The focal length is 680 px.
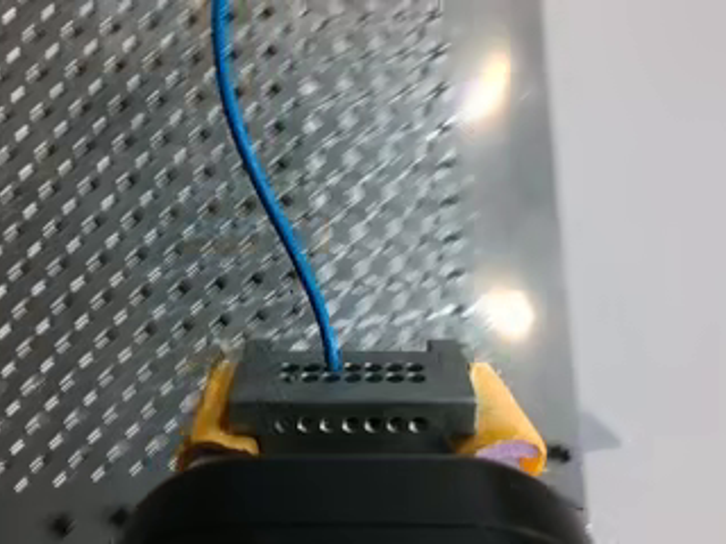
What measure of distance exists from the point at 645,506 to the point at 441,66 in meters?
0.279

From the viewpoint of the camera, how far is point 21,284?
35.3cm

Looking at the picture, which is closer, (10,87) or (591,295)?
(10,87)

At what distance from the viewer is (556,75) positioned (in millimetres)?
388

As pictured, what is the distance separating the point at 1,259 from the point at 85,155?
0.229 ft

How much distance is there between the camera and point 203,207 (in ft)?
1.197

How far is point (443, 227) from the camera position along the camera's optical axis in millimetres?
378

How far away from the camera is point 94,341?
0.357 m

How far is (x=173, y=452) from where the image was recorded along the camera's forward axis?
0.360m

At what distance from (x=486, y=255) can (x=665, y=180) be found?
112mm

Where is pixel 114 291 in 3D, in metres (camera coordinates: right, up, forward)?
(-0.132, -0.010, 0.358)

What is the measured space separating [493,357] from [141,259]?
0.652 ft

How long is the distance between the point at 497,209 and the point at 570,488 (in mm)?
160

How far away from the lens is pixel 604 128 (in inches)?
15.40

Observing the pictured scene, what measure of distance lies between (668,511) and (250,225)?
0.963ft

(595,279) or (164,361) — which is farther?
(595,279)

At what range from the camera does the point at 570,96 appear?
389mm

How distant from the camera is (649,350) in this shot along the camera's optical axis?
397mm

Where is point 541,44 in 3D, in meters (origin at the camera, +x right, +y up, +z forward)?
(0.098, 0.125, 0.384)

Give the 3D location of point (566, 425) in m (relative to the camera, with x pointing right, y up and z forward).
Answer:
(0.113, -0.086, 0.384)
